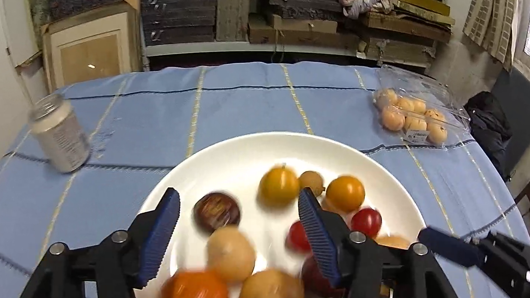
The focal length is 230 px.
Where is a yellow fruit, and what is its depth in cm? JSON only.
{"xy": [279, 186], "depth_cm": 18.8}
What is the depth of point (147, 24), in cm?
103.2
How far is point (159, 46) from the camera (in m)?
1.114
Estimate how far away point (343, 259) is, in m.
0.068
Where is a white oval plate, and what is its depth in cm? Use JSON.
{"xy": [233, 165], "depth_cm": 23.2}
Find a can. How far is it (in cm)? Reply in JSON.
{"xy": [56, 128], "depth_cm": 20.1}
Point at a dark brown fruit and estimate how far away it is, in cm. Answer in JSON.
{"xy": [216, 209], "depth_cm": 18.3}
